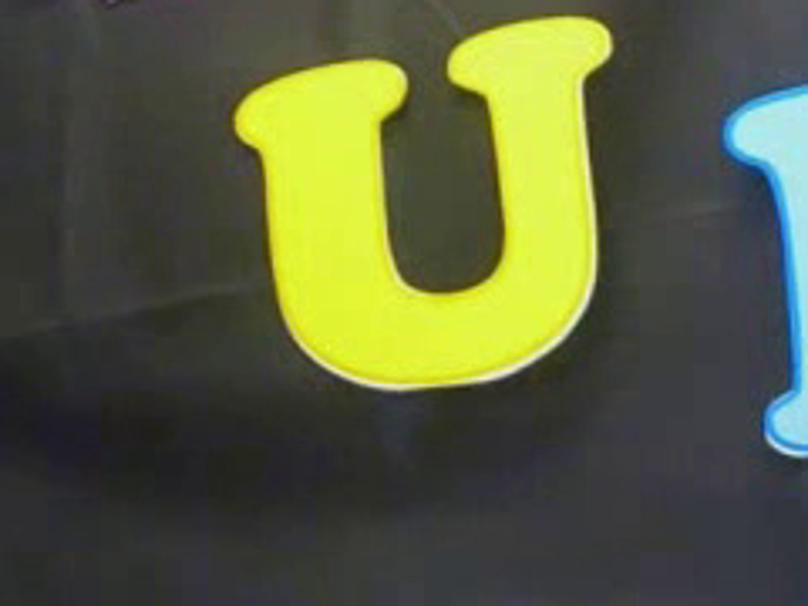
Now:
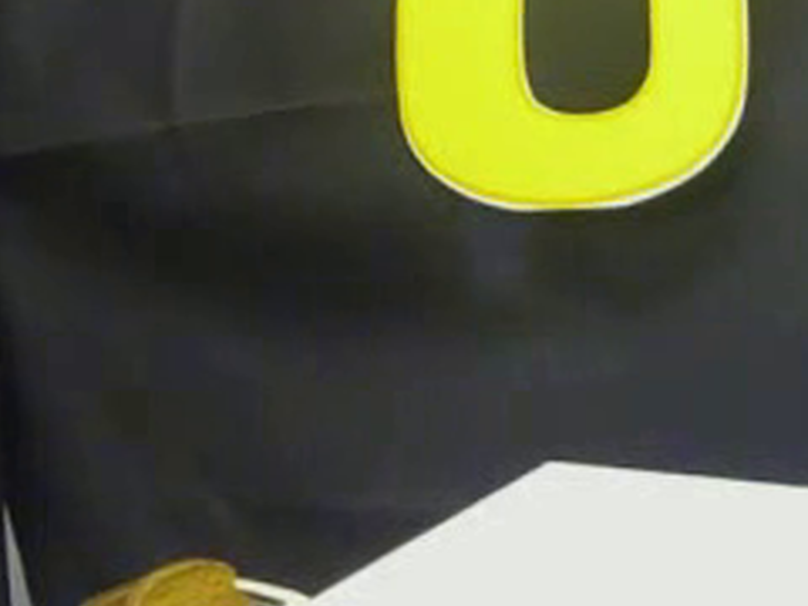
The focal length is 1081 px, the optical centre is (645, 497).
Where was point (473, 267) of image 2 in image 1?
[361, 441]
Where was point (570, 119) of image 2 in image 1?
[437, 299]
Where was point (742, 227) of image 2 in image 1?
[607, 385]
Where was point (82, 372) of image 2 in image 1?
[8, 555]
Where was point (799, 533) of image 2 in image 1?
out of view
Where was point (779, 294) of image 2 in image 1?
[647, 447]
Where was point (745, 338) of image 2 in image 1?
[618, 489]
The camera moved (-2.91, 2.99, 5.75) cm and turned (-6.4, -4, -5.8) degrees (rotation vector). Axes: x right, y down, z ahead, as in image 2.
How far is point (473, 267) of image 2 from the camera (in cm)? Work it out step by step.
In image 1: (361, 441)
Lens distortion: too large to triangulate
Estimated depth: about 80.0 cm
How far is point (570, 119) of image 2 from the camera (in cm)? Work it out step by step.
In image 1: (437, 299)
Lens distortion: too large to triangulate
Estimated depth: about 73.7 cm
